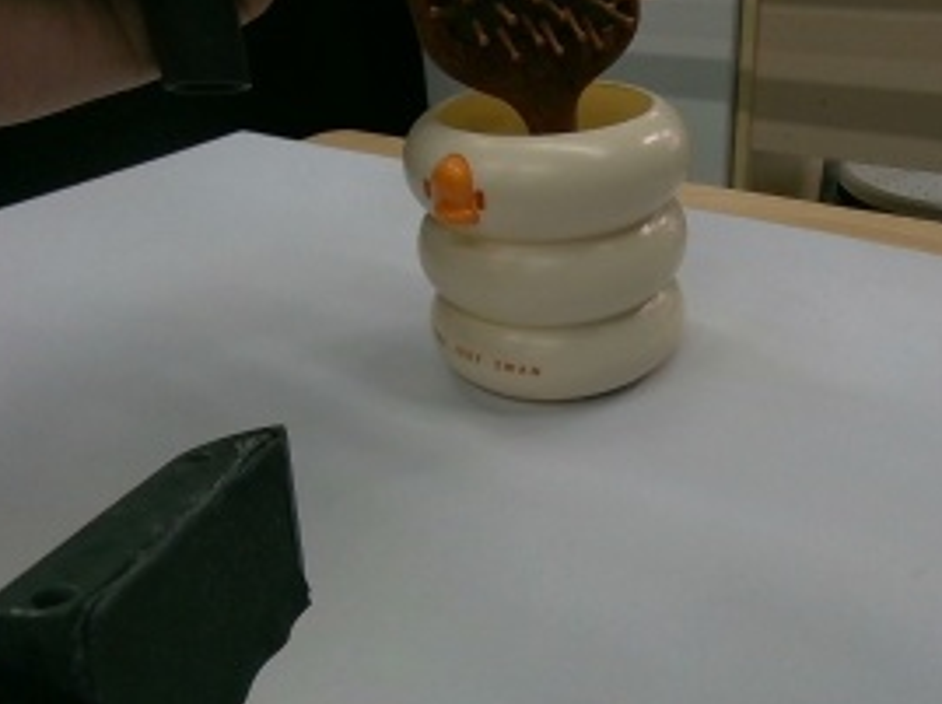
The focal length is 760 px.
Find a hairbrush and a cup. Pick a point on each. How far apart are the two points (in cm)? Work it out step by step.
Hairbrush: pixel (523, 43), depth ≈ 24.9 cm
Cup: pixel (555, 250), depth ≈ 25.7 cm
Difference in the image plane ≈ 6.8 cm
Depth difference = 25.7 − 24.9 = 0.8 cm
Total distance = √(difference in the image plane² + depth difference²) = √(6.8² + 0.8²) = 6.8 cm
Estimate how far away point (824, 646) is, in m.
0.198
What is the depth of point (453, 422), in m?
0.287
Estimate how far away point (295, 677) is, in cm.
19.7
